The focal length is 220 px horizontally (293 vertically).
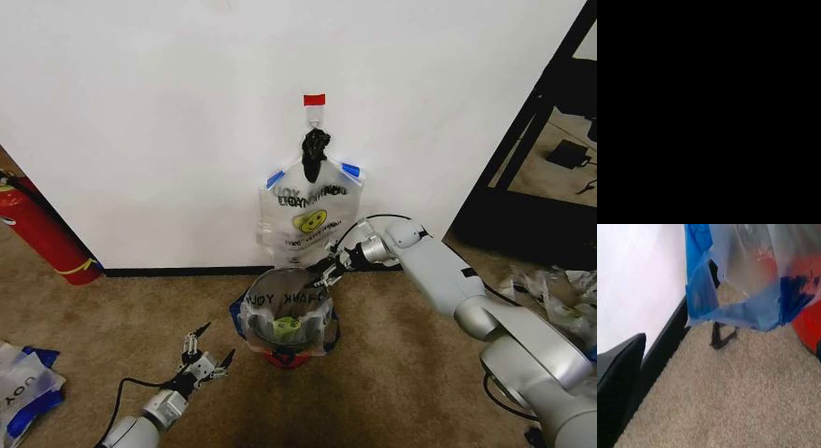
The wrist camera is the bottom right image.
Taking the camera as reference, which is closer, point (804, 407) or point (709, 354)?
point (804, 407)

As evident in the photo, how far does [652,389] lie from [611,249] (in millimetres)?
225

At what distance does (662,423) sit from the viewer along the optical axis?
0.41 metres

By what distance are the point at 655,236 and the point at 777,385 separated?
0.963 ft

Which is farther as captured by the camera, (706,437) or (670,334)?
(670,334)

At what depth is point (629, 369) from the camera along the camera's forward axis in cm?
10.2

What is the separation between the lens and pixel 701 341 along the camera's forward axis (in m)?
0.45

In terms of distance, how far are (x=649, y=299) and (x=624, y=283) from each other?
0.05 m

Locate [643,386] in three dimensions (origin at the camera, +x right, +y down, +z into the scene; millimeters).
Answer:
(-141, 82, 468)

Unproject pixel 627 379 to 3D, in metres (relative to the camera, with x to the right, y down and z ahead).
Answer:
(-0.038, 0.015, 0.100)

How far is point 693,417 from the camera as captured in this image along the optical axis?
1.231ft

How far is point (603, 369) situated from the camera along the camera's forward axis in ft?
0.29

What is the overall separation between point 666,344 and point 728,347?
14.5 cm

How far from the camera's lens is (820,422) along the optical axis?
263 mm

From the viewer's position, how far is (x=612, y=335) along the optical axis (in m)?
0.42

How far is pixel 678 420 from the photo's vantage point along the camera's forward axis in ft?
1.29

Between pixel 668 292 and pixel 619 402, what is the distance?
36.9 centimetres

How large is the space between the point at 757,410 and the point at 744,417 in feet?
0.07

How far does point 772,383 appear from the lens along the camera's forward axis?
0.32 metres

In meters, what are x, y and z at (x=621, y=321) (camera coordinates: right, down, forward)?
(-0.167, -0.020, 0.419)

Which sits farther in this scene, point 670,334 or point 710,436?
point 670,334
